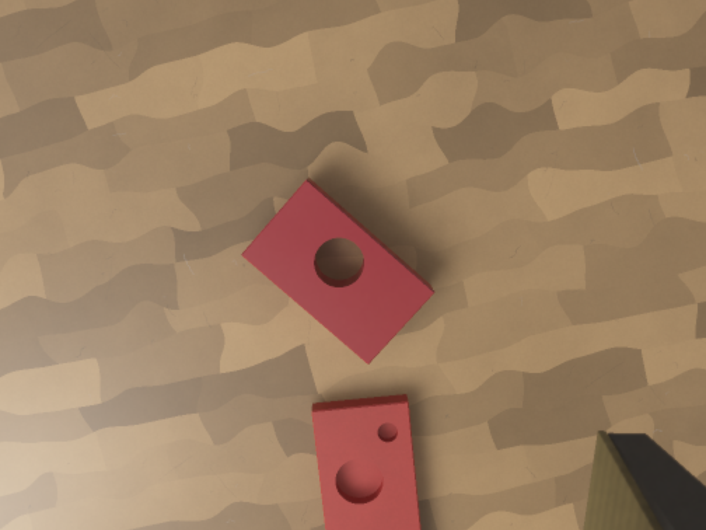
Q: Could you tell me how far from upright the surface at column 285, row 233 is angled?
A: ~90°
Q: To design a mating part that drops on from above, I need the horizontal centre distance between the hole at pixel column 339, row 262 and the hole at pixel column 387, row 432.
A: ~6.9 centimeters
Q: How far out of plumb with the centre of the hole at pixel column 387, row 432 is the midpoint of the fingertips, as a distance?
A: ~6.6 centimeters
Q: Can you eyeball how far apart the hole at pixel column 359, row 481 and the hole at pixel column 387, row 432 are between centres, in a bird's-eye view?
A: ~2.3 centimeters
